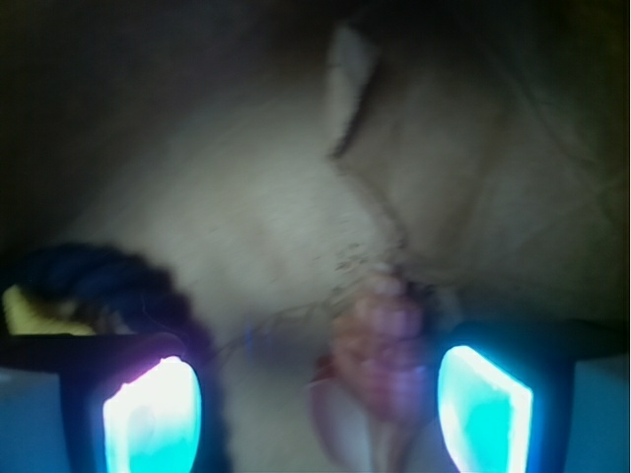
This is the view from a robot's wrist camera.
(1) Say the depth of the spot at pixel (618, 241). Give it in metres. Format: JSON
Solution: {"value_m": 0.072}
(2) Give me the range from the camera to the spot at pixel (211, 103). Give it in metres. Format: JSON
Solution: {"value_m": 0.089}
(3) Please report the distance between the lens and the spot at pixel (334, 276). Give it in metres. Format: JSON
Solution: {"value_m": 0.085}
